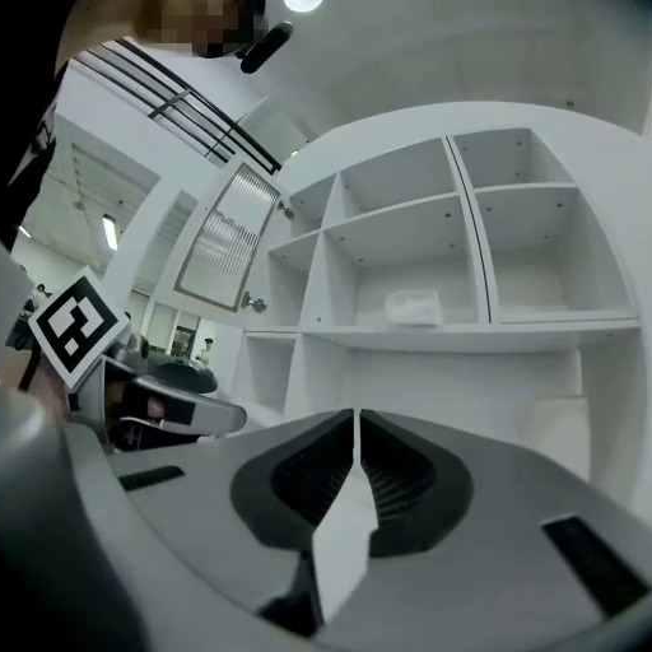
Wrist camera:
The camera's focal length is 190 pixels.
Prompt: Wider than 1.2in? I mean the pack located at [414, 307]. Answer yes or no.
Response: Yes.

Prompt: From the image, estimate how long the pack located at [414, 307] really is.
Response: ~4.1in.

